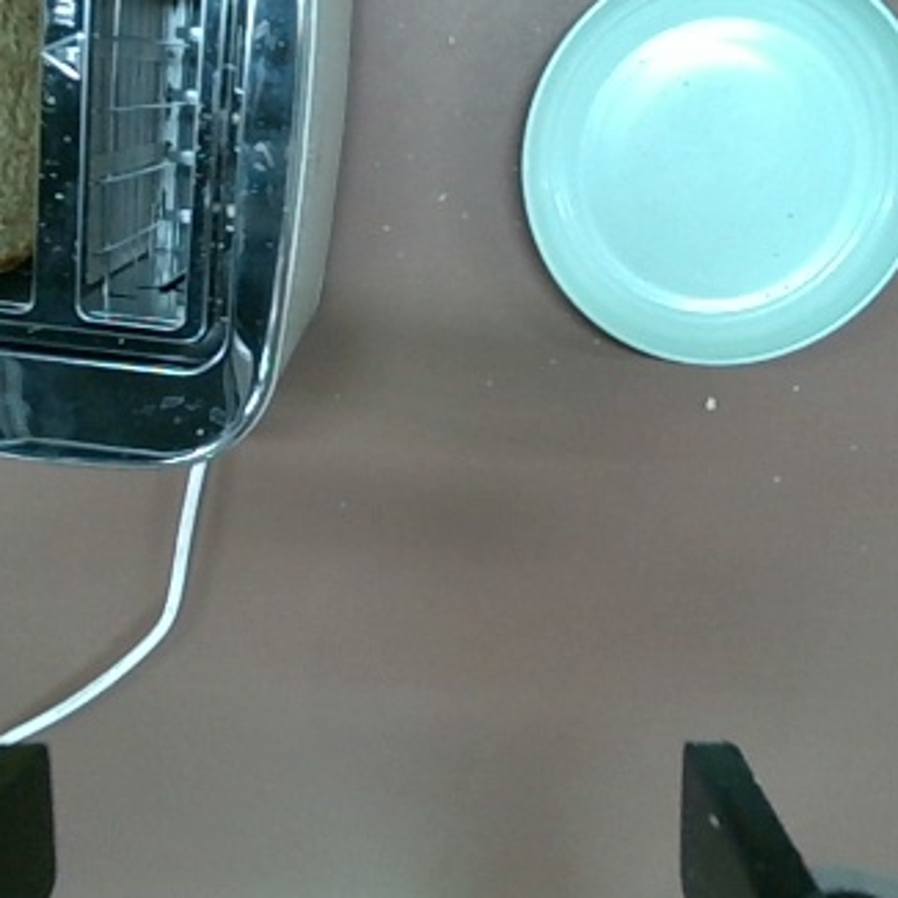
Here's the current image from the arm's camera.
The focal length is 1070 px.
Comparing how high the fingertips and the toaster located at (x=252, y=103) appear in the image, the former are lower.
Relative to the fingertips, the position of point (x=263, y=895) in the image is lower.
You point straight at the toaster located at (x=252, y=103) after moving 2 inches to the left and 5 inches up.
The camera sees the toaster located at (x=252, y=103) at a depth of 14 inches.
